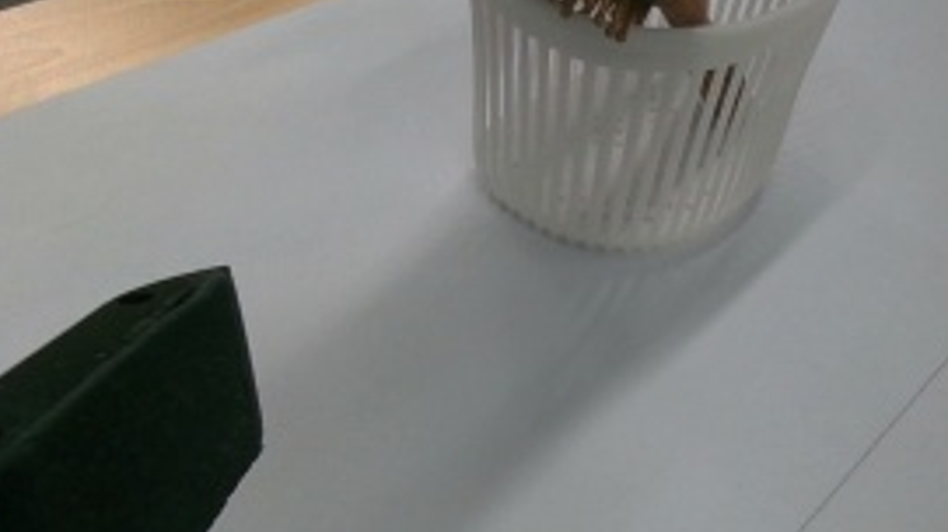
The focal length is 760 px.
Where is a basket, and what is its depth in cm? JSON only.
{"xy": [627, 127], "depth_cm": 22.4}
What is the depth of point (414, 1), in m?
0.352
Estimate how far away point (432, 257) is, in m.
0.264
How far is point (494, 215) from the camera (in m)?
0.280
